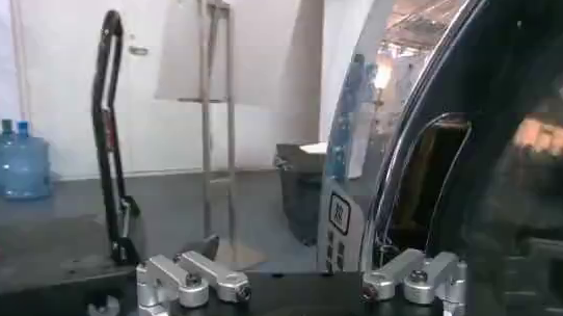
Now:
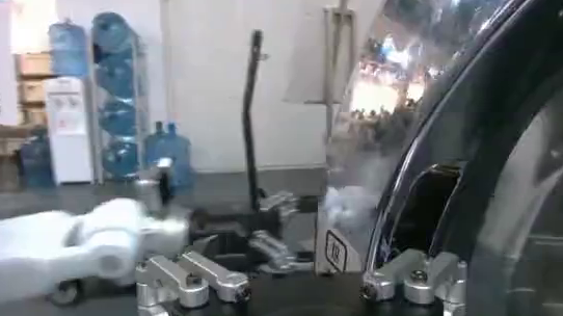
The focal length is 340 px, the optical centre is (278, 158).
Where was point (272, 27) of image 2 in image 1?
[152, 19]
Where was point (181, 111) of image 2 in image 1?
[37, 107]
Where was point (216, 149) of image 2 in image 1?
[85, 152]
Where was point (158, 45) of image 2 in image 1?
[6, 27]
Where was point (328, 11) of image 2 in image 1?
[202, 2]
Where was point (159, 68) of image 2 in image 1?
[6, 54]
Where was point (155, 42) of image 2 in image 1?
[2, 23]
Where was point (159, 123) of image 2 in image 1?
[7, 121]
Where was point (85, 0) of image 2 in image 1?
out of view
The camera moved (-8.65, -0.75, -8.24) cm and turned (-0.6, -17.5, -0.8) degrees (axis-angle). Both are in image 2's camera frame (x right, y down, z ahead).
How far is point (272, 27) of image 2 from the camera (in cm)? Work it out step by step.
In image 1: (152, 19)
Lens distortion: small
With the camera's turn undone = (152, 19) rotated by (0.6, 17.5, 0.8) degrees = (263, 22)
Parallax in x = 263 − 272 = -9 px, too small to triangulate
Depth by eye ≈ 291.7 cm
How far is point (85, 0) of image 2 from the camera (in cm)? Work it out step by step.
In image 1: out of view, so can't triangulate
Depth by eye ≈ 270.5 cm
